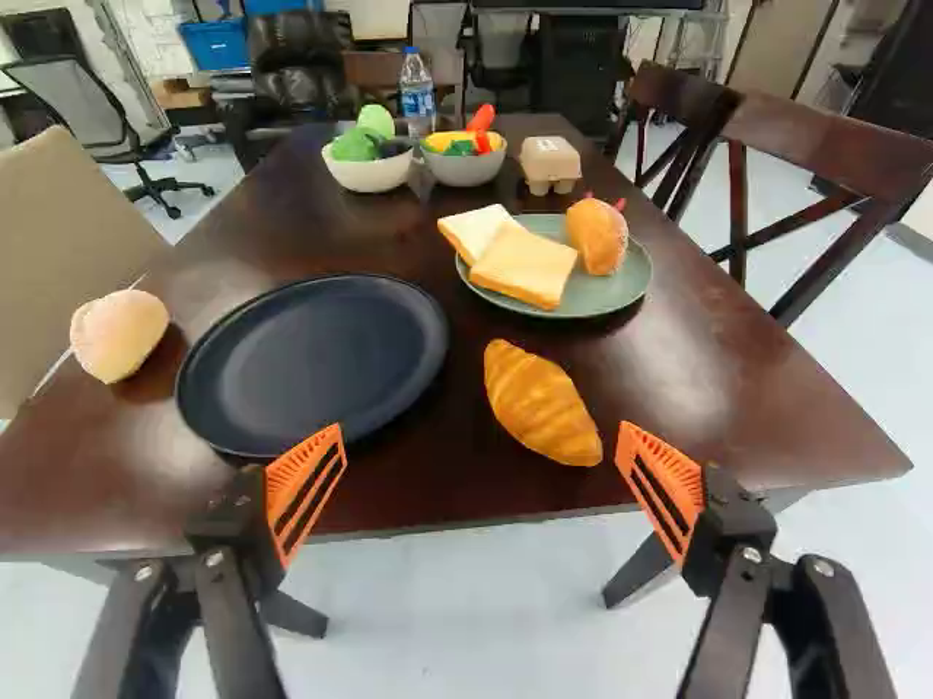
Seen from the wrist camera, is moving the white bowl at (373, 175) toward the croissant a move to the right or to the left?

right

With the gripper camera view in mind, would the croissant be narrower than 12 centimeters?

Yes.

To reach the green plate at (591, 294), which is stationary, would the croissant move closer to the camera or farther from the camera?

farther

Moving the croissant toward the white bowl at (373, 175): up or down, as seen in the picture?

up

